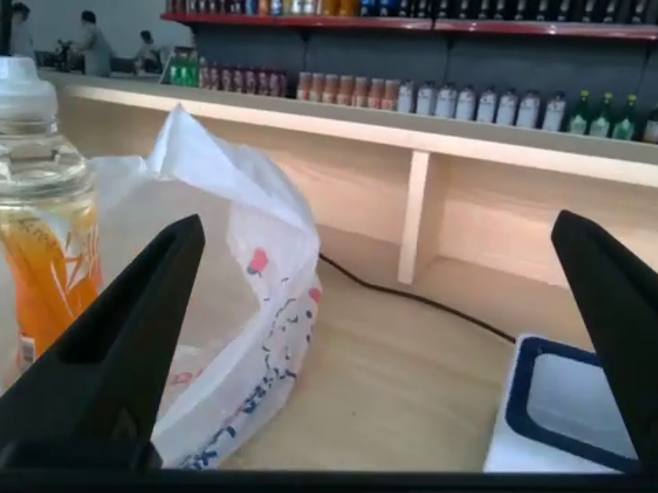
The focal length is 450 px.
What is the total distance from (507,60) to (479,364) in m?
1.740

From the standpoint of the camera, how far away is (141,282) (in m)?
0.097

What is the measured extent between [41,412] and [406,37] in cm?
216.1

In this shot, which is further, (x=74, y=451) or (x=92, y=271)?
(x=92, y=271)

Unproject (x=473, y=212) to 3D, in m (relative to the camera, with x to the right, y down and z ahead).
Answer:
(0.188, -0.043, 0.574)

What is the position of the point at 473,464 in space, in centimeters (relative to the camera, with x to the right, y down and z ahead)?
(9.7, 14.8, 29.5)

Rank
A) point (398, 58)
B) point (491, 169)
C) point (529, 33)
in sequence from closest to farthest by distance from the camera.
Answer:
1. point (491, 169)
2. point (529, 33)
3. point (398, 58)

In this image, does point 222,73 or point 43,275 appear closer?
point 43,275

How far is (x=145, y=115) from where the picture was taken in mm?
714

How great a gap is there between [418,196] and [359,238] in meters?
0.167

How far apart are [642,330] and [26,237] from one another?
0.936ft

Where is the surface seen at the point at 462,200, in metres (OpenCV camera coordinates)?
(0.174, -0.059, 0.576)

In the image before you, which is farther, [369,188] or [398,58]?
[398,58]

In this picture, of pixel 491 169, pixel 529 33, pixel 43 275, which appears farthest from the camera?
pixel 529 33

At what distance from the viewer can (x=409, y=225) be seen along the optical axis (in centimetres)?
51.1

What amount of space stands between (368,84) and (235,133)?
138.4cm

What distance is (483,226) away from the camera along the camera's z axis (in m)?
0.572

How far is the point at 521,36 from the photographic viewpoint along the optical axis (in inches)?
67.79

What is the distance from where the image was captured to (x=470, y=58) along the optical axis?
1854mm

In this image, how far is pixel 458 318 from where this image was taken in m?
0.455

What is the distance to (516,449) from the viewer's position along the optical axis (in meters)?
0.243

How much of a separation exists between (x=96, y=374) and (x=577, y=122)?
6.078ft

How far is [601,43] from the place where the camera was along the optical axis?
5.222 ft
